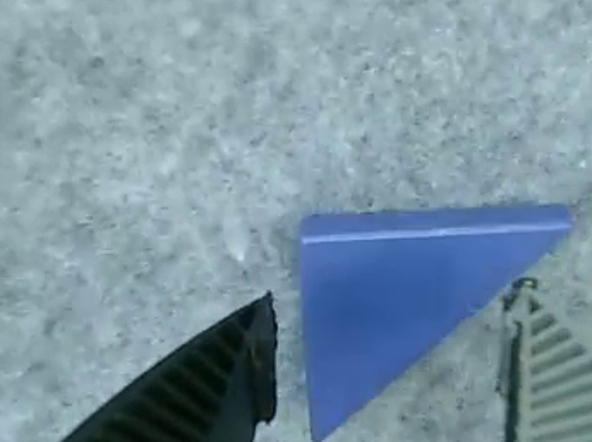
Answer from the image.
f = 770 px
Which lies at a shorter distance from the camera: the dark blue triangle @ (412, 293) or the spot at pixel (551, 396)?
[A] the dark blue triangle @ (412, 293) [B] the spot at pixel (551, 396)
[B] the spot at pixel (551, 396)
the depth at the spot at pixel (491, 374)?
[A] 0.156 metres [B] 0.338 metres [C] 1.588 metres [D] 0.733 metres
[A] 0.156 metres
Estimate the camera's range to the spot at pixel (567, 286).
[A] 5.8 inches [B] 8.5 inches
[A] 5.8 inches
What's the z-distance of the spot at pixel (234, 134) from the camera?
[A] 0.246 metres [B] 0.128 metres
[B] 0.128 metres
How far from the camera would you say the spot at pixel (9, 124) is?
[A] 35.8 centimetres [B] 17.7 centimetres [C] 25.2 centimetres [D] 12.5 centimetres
[D] 12.5 centimetres
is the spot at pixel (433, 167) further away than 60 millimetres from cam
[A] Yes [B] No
[A] Yes
